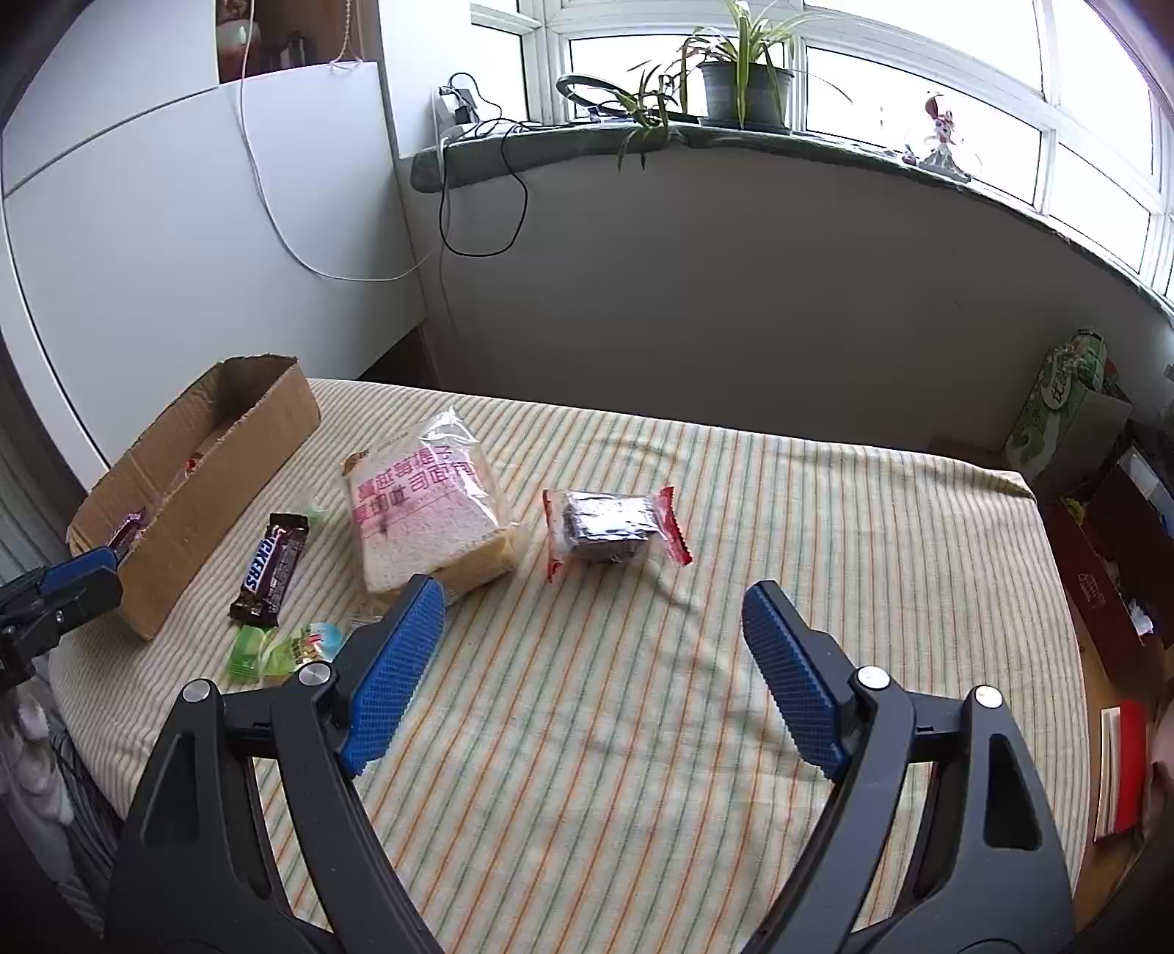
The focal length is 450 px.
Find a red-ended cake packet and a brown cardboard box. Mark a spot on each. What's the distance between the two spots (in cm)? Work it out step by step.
Red-ended cake packet: pixel (593, 528), depth: about 21.0 cm
Brown cardboard box: pixel (250, 412), depth: about 26.2 cm
Difference in the image plane: about 25.9 cm
Depth difference = 26.2 - 21.0 = 5.2 cm
Total distance = sqrt(difference in the image plane^2 + depth difference^2) = sqrt(25.9^2 + 5.2^2) = 26.4 cm
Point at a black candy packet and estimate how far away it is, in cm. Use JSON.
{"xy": [263, 591], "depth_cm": 20.8}
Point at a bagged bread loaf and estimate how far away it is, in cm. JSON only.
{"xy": [430, 508], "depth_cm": 21.7}
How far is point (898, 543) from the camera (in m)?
0.218
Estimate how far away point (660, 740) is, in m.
0.163
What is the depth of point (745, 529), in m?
0.240
